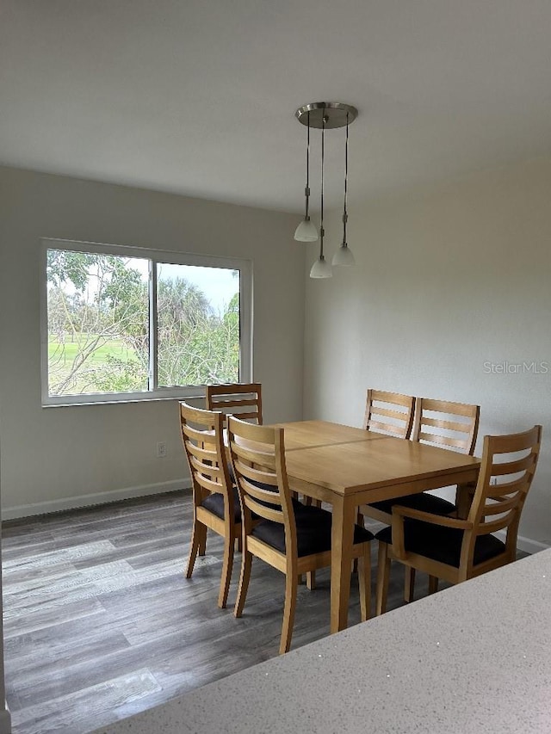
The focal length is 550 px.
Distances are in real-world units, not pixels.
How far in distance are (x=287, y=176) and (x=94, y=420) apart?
2.32 metres

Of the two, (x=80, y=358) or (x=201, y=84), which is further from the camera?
(x=80, y=358)

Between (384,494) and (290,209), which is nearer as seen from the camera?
(384,494)

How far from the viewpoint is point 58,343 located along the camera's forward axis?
13.4ft

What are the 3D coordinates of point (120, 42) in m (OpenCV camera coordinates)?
(-0.58, -1.21, 2.05)

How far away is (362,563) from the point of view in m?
2.42

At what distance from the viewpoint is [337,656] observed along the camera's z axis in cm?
81

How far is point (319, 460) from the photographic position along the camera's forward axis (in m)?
2.64

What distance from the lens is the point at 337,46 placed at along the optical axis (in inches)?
80.9

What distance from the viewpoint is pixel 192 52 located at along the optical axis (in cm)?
212

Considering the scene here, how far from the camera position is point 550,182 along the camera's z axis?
131 inches

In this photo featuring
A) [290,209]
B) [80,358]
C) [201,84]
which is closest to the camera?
[201,84]

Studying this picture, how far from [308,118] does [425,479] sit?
6.01 feet

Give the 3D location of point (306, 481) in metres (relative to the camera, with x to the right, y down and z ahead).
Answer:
(0.14, 0.50, 2.38)

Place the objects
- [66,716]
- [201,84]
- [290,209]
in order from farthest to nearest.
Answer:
1. [290,209]
2. [201,84]
3. [66,716]

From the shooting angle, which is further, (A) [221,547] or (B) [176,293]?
(B) [176,293]

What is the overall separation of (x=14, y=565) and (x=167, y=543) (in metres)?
0.89

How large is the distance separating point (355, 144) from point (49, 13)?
1.78 meters

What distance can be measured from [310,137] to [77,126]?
1251 mm

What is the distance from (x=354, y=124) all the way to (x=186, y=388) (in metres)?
2.64

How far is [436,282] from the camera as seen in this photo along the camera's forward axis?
159 inches

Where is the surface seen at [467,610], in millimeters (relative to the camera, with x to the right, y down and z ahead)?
(330, 420, 948)

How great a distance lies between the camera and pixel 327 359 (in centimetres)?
509
